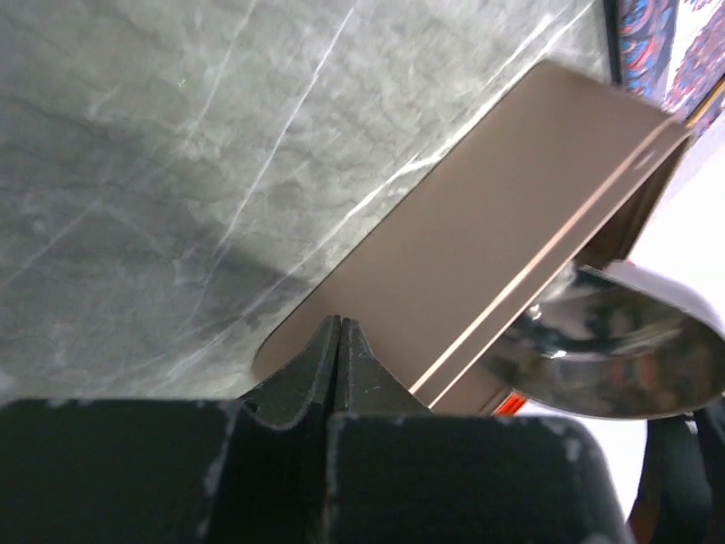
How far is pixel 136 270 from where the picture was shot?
108 mm

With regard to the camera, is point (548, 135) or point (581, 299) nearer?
point (548, 135)

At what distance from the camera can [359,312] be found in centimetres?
16.0

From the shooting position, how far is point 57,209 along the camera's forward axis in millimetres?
86

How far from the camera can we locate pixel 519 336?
10.82 inches

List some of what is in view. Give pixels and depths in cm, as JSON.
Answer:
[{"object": "metal tray", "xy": [487, 249], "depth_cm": 15.5}]

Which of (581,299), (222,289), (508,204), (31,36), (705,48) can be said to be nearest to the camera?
(31,36)

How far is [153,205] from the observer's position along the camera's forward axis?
0.100 m

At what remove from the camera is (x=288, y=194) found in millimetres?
126

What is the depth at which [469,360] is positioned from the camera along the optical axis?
5.90 inches

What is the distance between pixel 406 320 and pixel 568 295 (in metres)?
0.138

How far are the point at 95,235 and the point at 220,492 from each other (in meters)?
0.081

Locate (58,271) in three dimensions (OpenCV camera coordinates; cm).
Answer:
(-6.5, -0.1, 9.4)

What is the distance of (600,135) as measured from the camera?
6.21 inches

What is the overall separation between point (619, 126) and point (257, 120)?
12.9 centimetres

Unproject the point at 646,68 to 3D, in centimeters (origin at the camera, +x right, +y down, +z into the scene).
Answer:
(13.6, -9.9, 21.0)

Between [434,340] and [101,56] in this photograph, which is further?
[434,340]

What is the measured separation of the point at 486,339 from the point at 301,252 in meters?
0.069
